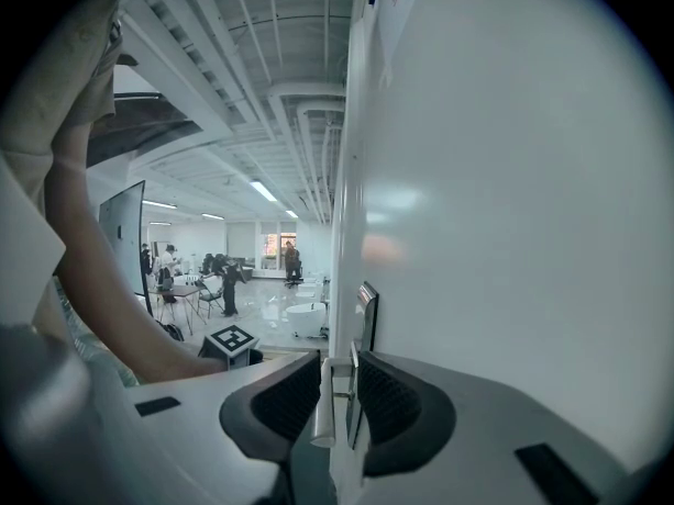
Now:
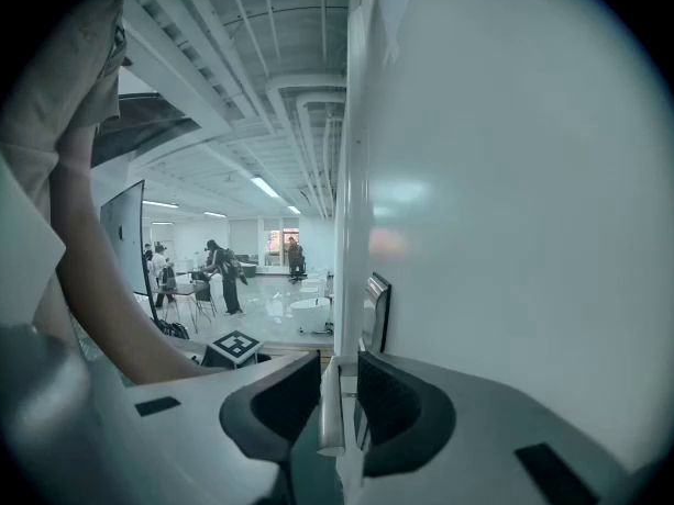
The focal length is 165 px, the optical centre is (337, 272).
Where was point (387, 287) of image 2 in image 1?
[375, 295]
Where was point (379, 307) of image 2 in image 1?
[368, 315]
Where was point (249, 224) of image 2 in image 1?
[246, 227]
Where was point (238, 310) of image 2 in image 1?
[234, 312]
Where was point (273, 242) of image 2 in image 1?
[270, 245]
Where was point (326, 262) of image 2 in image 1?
[322, 267]
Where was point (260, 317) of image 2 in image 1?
[255, 320]
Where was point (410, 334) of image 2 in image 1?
[393, 337]
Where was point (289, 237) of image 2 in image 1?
[286, 241]
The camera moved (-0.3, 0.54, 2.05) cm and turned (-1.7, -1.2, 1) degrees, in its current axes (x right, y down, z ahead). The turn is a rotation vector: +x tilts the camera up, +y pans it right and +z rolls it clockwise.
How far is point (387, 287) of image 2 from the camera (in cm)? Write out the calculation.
Same point in image 1: (375, 295)
Lens distortion: small
Corrected for the turn = (375, 295) rotated by (1.7, 1.2, -1) degrees = (379, 289)
Disparity in x = 379 - 387 = -8 px, too small to triangulate
Depth ≈ 16.5 cm
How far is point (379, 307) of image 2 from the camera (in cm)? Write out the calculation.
Same point in image 1: (368, 315)
Lens distortion: small
Corrected for the turn = (368, 315) rotated by (1.7, 1.2, -1) degrees = (372, 309)
Disparity in x = 372 - 379 = -7 px, too small to triangulate
Depth ≈ 17.2 cm
